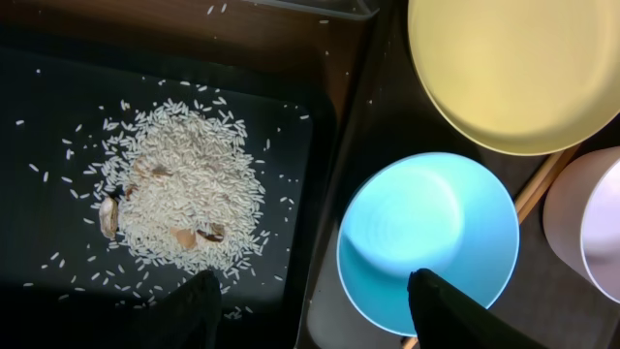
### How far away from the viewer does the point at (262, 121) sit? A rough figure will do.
Approximately 220 mm

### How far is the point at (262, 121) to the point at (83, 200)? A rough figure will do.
Approximately 133 mm

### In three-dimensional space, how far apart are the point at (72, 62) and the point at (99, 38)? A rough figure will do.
Approximately 23 mm

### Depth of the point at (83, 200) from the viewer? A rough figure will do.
Approximately 213 mm

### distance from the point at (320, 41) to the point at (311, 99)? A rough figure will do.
Approximately 41 mm

